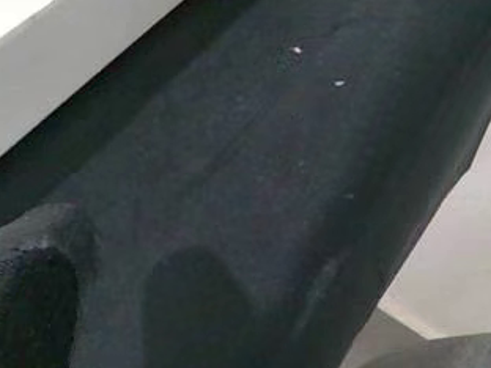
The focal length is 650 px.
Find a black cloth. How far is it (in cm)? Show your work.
Pixel: (260, 159)
Edges: (113, 65), (362, 321)
Apparent size = sqrt((362 - 113)**2 + (321 - 65)**2) = 357 px
Real size ~ 9.8 cm
Distance = focal length * real size / apparent size = 650 * 9.8 / 357 = 17.8 cm
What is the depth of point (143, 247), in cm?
15.3
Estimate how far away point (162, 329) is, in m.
0.145
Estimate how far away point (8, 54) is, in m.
0.139
